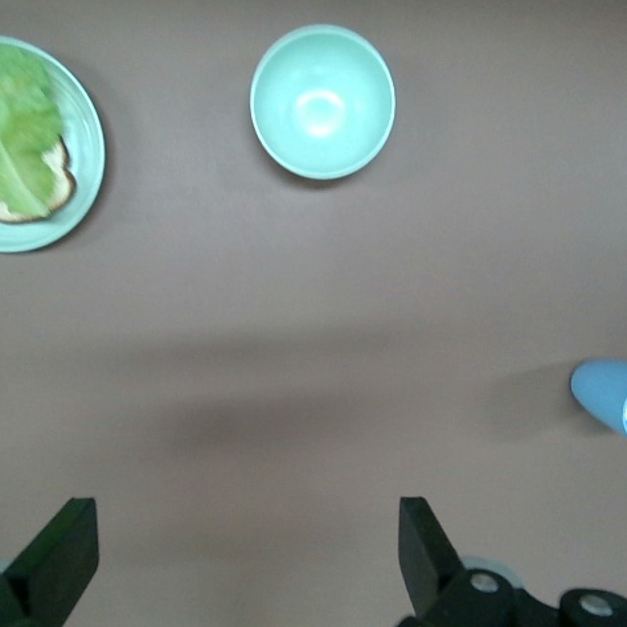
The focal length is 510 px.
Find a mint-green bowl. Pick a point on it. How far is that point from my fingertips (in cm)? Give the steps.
Where the fingertips would meet: at (249, 509), depth ≈ 16.4 cm
Mint-green bowl: at (323, 91), depth ≈ 50.7 cm
Ahead = object depth - fingertip depth = 50.7 - 16.4 = 34.3 cm
Right of the fingertips ≈ 5.1 cm
Down from the fingertips ≈ -28.4 cm
Total distance = sqrt(ahead^2 + right^2 + down^2) = sqrt(34.3^2 + 5.1^2 + (-28.4)^2) = 44.8 cm
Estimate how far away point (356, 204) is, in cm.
53.7
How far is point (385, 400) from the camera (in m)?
0.57
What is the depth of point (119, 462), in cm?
56.6
